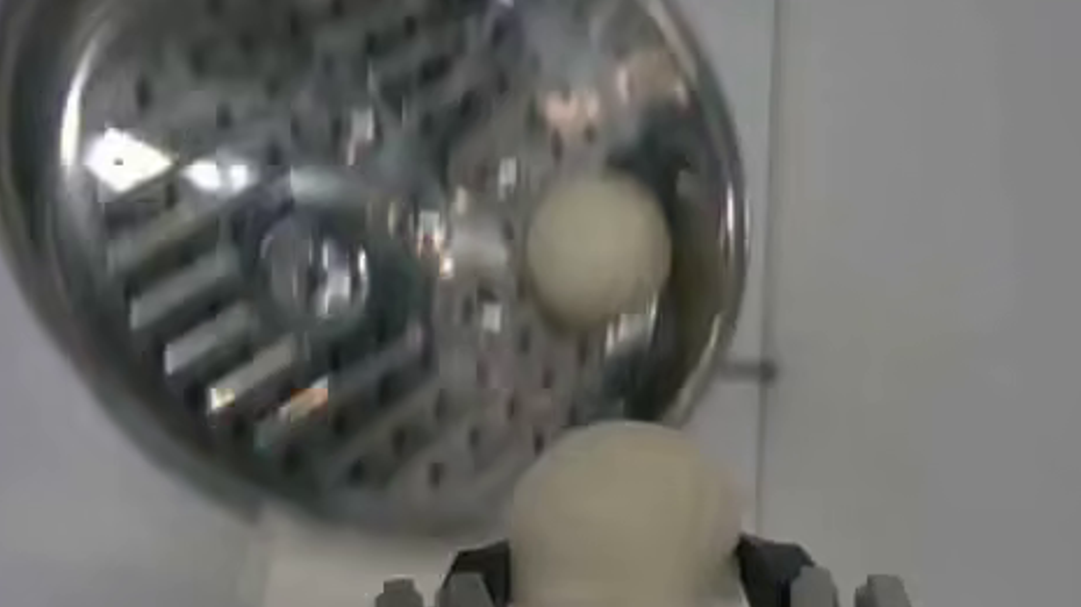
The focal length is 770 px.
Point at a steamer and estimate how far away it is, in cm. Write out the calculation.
Pixel: (124, 315)
Endpoints: (1, 238), (745, 238)
Span in the image = 745 - 1 = 744 px
Physical span ≈ 28.7 cm
Distance from the camera = focal length × physical span / span in the image = 770 × 28.7 / 744 = 29.7 cm
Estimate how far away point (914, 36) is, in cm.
56.0
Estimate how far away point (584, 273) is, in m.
0.363
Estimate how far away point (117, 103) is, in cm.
32.1
